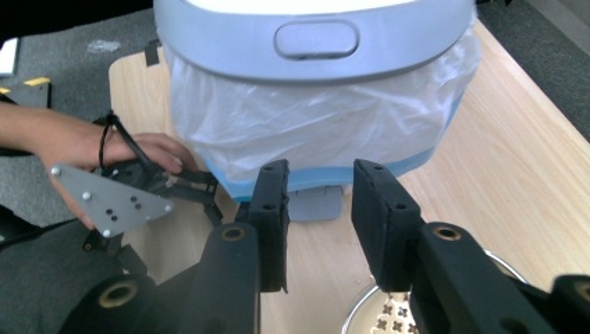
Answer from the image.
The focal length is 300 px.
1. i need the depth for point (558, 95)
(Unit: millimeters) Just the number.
1167
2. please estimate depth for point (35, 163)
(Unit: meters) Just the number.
1.193
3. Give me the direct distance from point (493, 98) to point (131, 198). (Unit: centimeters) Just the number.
47.5
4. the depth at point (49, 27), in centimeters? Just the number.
120.2
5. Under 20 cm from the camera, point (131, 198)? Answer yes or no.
No.
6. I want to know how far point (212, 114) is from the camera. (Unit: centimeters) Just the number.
17.4
